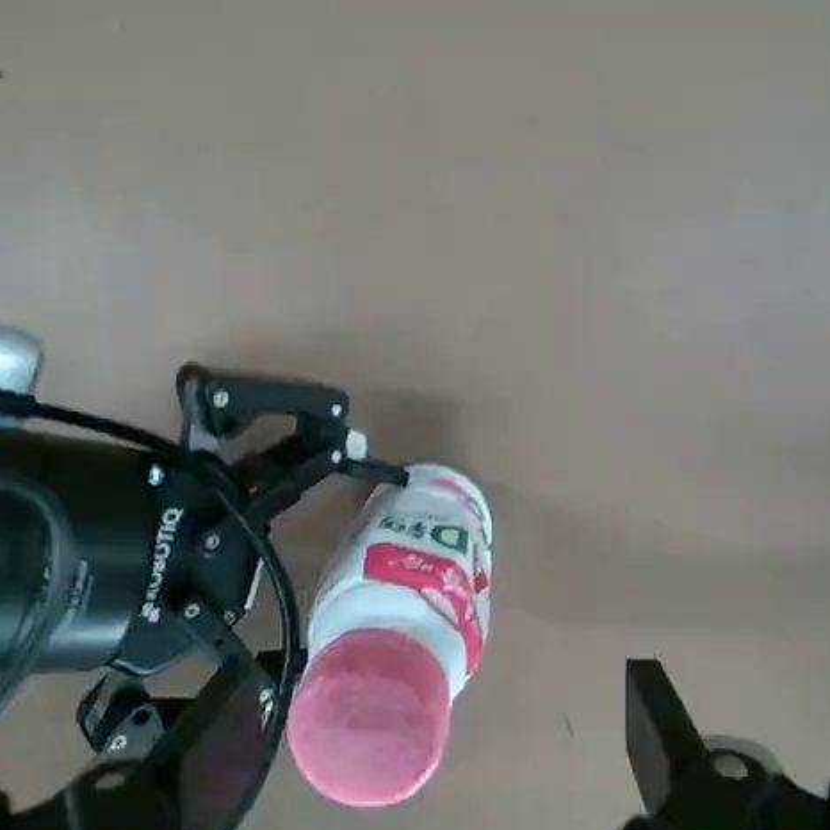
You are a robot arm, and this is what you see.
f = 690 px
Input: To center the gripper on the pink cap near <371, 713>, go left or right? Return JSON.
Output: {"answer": "left"}
